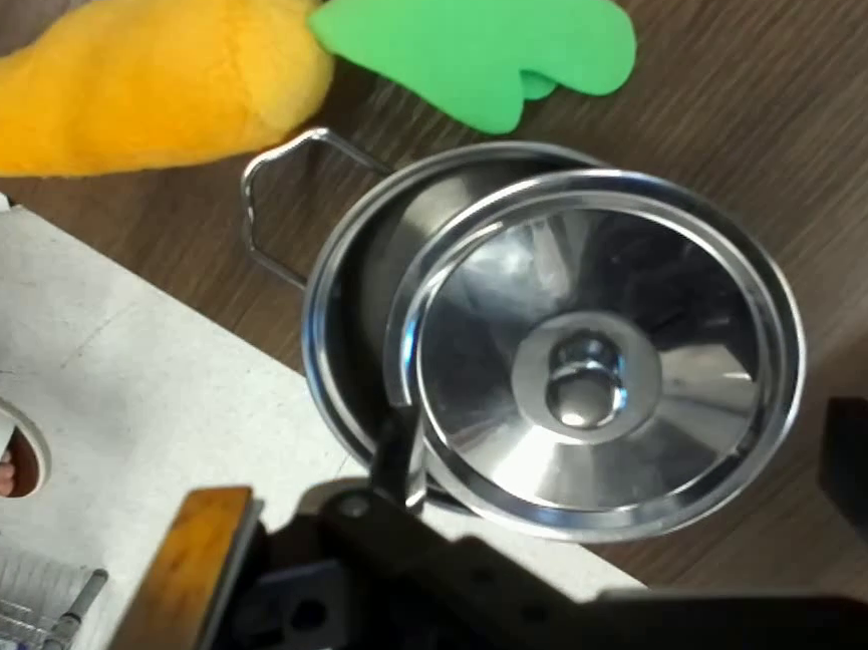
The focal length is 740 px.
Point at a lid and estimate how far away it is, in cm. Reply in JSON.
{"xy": [602, 357], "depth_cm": 16.9}
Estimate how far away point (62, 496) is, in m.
1.20
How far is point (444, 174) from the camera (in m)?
0.16
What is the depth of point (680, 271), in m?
0.16
